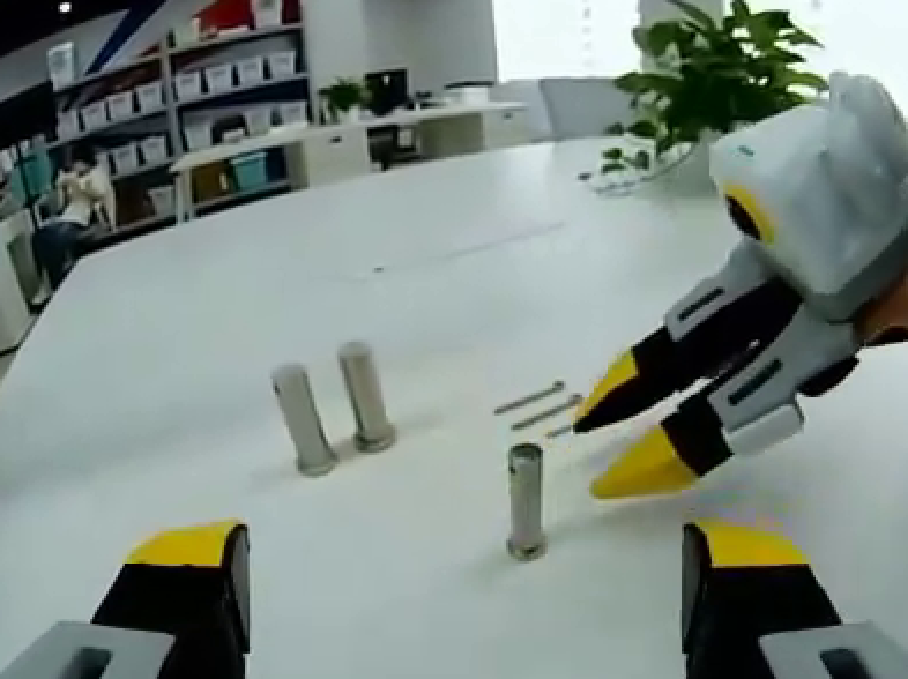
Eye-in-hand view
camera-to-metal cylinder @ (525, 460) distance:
7.2 inches
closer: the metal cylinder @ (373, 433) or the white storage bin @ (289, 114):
the metal cylinder
